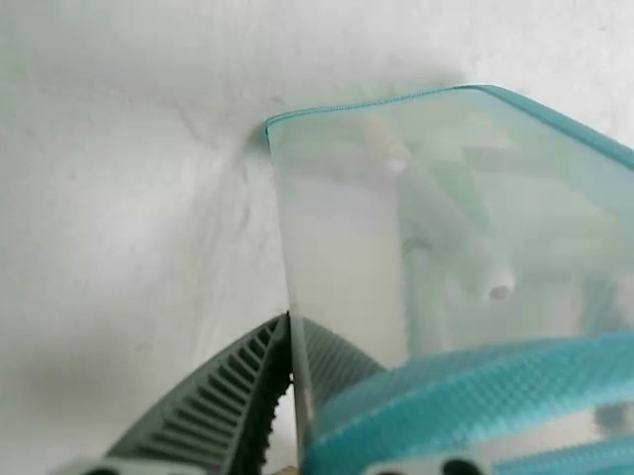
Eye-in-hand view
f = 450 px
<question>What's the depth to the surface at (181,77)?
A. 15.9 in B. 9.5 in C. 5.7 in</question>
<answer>B.</answer>
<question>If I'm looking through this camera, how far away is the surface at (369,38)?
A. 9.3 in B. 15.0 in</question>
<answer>A.</answer>
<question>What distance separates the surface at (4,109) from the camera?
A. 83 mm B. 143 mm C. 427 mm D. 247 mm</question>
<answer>D.</answer>
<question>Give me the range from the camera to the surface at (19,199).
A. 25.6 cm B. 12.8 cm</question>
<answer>A.</answer>
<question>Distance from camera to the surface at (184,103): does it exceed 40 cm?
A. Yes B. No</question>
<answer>B.</answer>
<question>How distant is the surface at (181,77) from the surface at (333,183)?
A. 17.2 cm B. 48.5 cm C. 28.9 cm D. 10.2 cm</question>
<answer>D.</answer>
